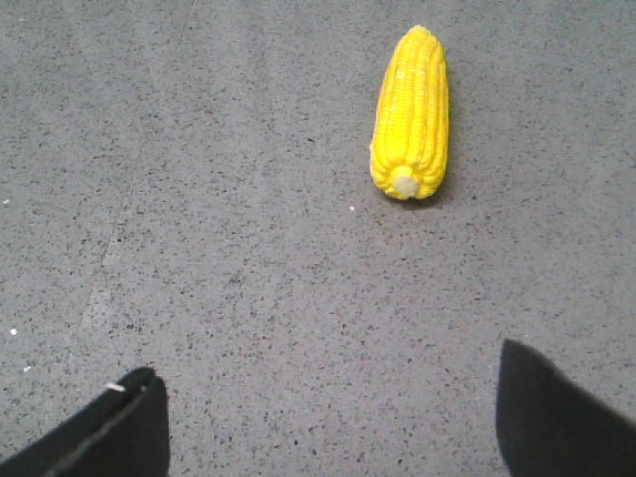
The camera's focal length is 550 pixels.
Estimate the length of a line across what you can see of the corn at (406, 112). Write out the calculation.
Actual size ≈ 4.8 cm
Endpoints: (376, 112), (447, 112)
Apparent size = 447 − 376 = 71 px
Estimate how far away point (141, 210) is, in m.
0.37
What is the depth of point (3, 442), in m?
0.27
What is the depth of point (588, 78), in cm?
45.1
